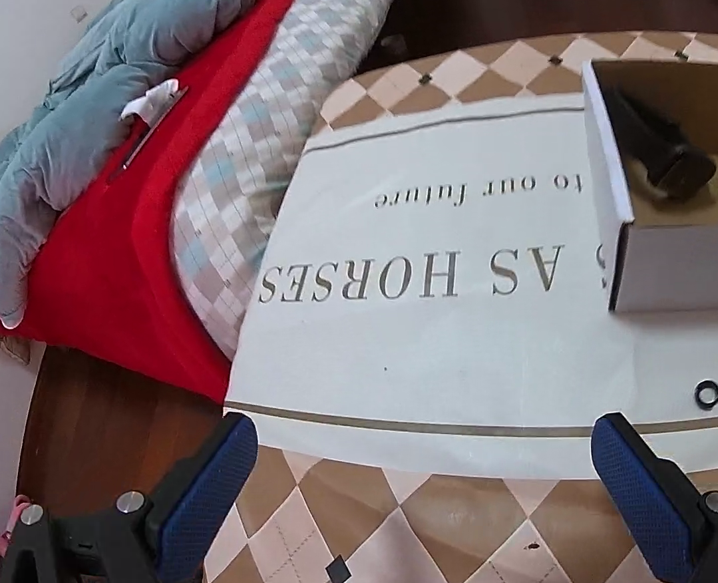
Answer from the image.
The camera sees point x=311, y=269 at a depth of 11.0 in.
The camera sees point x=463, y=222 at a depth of 9.6 in.
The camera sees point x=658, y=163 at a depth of 6.4 in.
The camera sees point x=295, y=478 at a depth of 8.2 in.
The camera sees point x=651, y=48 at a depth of 9.7 in.
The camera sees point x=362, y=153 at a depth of 12.7 in.
